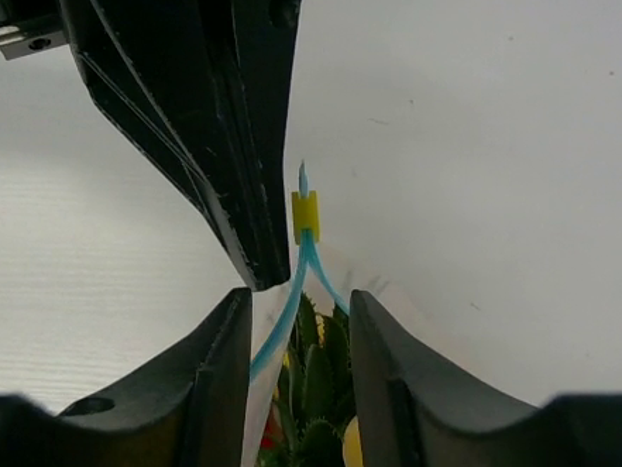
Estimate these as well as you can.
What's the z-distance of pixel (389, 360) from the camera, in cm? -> 9.5 centimetres
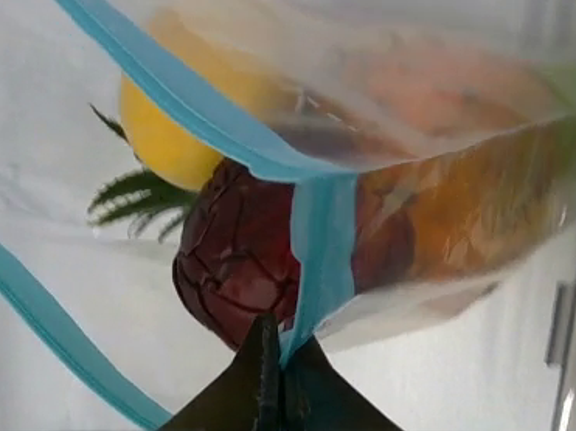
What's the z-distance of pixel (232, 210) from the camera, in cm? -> 16.6 centimetres
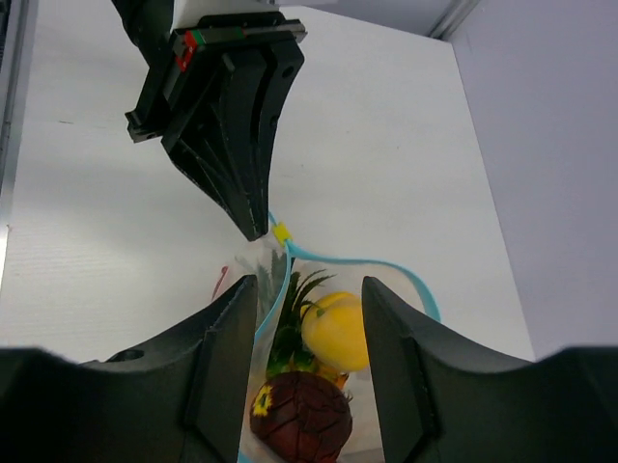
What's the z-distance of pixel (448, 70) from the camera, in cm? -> 73.7 centimetres
